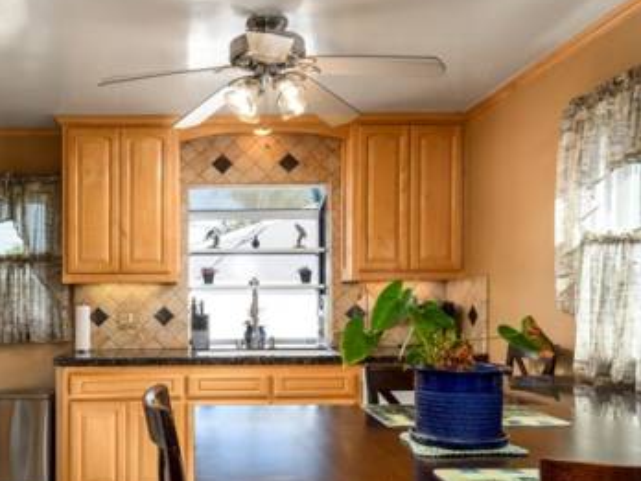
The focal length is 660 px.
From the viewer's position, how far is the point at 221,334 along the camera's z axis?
4.64 meters

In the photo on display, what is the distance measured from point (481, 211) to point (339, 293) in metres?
1.07

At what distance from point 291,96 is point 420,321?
4.09 feet

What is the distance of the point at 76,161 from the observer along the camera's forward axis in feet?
13.4

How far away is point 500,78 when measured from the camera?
3.88 m

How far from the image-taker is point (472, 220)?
14.6 feet

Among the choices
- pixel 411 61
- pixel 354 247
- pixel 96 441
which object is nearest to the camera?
pixel 411 61

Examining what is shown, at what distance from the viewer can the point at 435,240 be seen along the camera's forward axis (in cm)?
450

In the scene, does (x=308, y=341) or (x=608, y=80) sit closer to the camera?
(x=608, y=80)

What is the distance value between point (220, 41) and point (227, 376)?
76.2 inches

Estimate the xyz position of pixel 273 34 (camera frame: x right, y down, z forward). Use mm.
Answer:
(-186, -737, 2451)

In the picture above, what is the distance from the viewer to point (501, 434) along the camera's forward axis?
1715mm

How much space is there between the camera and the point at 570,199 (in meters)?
3.22

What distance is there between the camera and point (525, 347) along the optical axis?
9.33 ft

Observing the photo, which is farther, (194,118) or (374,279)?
(374,279)

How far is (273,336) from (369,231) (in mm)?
1016

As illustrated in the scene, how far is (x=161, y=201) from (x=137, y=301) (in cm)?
74

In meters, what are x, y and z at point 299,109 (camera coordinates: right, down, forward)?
(-0.10, -0.50, 2.64)

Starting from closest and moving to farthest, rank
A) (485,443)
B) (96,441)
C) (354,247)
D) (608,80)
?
(485,443)
(608,80)
(96,441)
(354,247)

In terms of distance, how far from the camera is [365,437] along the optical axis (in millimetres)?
1830

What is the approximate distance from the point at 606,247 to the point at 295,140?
227 centimetres

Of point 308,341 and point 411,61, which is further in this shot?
point 308,341

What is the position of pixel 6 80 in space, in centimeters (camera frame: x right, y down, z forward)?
(-167, -86, 335)
